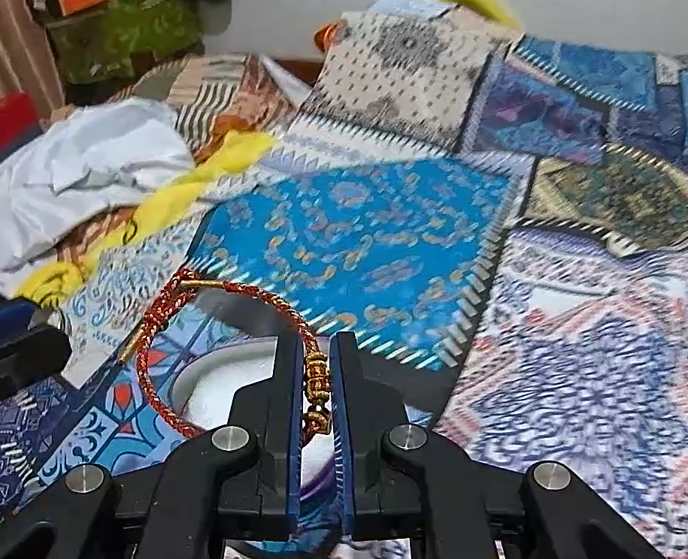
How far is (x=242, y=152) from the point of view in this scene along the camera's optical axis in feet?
1.924

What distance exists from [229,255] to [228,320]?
0.169 feet

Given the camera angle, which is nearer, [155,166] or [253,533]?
[253,533]

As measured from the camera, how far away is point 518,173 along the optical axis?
0.443 meters

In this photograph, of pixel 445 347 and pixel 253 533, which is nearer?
pixel 253 533

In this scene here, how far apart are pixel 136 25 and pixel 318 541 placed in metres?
1.591

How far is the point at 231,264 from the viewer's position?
12.82 inches

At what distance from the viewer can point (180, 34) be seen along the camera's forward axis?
147.7cm

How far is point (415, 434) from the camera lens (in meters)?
0.084

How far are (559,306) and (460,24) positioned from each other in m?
0.538

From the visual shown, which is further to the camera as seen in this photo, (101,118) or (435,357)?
(101,118)

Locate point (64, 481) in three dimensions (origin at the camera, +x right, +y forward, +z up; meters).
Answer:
(-0.045, 0.062, -0.035)

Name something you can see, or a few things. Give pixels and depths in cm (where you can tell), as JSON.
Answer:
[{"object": "braided bracelet", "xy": [158, 322]}, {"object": "dish", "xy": [210, 382], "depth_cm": 25.4}]

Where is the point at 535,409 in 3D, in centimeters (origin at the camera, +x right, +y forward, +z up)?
(9.5, 21.1, -6.6)

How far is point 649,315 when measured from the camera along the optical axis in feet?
0.775

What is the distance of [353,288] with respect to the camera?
0.327 metres

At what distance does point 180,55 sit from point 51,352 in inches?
67.81

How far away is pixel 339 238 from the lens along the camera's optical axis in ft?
1.173
